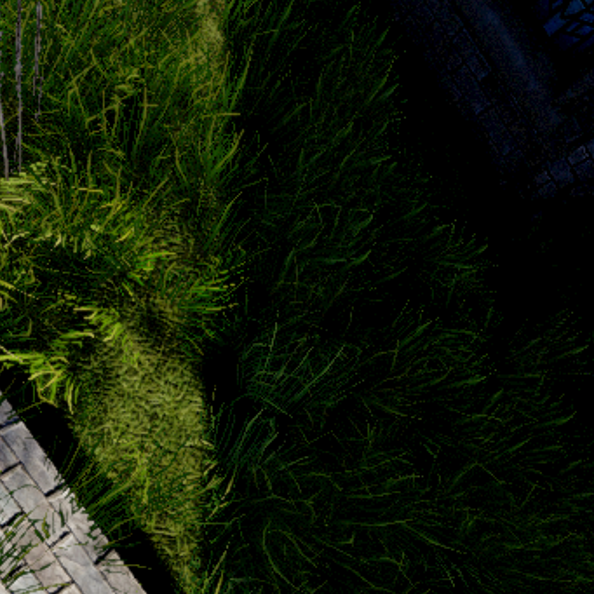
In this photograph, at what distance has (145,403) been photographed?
10.4 feet

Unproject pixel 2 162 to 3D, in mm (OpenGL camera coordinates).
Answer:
(-1495, 709, -3198)

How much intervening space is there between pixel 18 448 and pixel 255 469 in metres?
1.09

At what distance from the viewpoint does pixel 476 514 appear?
3540 millimetres

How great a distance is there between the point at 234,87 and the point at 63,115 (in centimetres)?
100

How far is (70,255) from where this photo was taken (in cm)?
290

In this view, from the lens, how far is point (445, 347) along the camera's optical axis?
3.80 m

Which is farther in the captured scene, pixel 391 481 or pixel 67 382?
pixel 391 481

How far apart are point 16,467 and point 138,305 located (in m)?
0.97

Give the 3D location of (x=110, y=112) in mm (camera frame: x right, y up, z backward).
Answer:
(-1010, 1044, -3324)

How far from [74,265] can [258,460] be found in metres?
1.35

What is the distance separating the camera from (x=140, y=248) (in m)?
3.34

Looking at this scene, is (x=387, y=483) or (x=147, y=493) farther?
(x=387, y=483)

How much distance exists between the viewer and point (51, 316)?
122 inches

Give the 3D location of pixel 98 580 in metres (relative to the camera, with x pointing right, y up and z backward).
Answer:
(-0.85, -1.27, -2.73)

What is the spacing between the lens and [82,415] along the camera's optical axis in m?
2.90

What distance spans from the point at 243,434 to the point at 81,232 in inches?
53.8

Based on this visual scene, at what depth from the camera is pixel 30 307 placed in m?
2.99

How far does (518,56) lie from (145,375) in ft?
11.7

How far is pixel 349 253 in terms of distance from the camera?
3531mm
